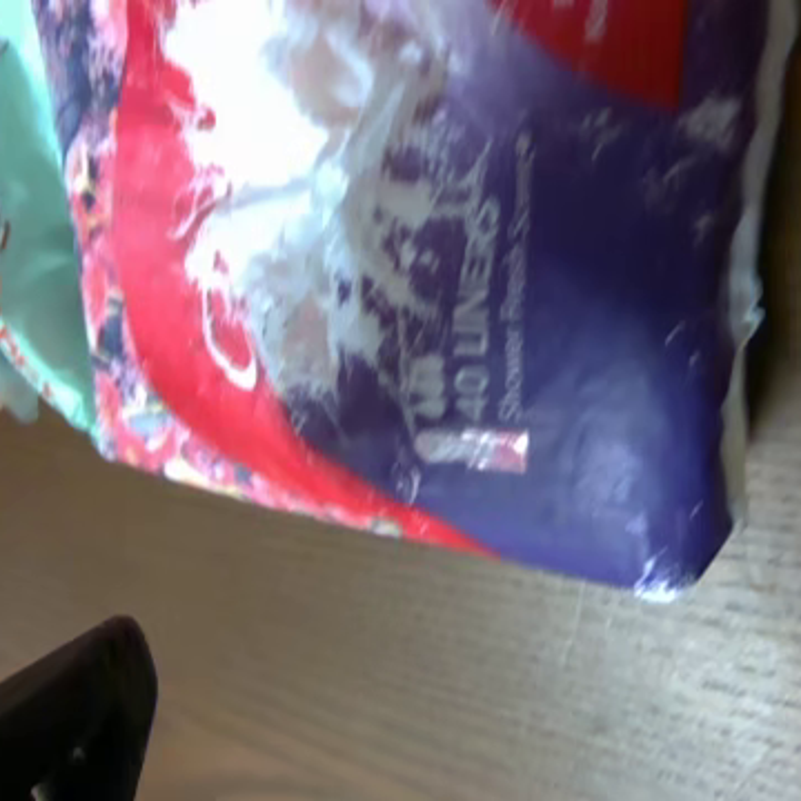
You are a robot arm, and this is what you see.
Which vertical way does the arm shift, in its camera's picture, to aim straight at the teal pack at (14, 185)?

up

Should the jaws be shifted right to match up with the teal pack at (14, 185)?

No

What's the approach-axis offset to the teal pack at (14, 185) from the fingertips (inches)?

3.0

